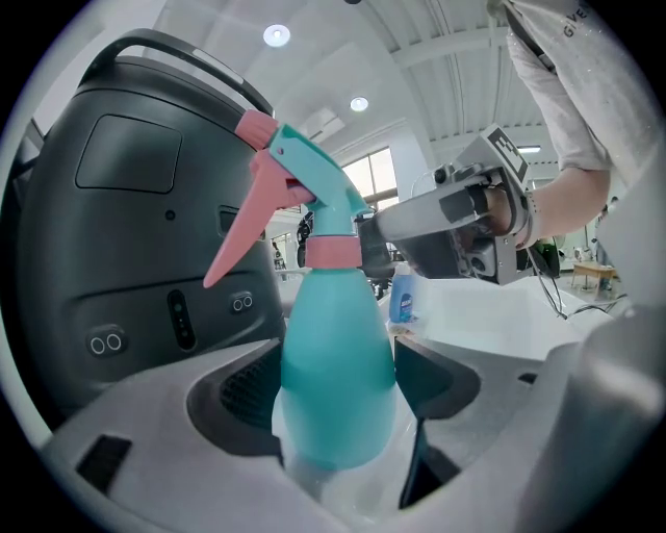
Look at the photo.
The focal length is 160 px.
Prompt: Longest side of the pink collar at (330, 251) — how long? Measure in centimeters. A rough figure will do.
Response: 3 centimeters

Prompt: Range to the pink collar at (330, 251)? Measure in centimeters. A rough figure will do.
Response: 8 centimeters

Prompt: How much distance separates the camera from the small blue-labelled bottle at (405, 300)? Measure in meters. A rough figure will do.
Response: 0.27 meters

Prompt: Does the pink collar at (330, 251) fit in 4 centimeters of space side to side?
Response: yes

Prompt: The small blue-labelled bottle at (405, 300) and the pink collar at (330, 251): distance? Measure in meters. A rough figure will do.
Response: 0.25 meters

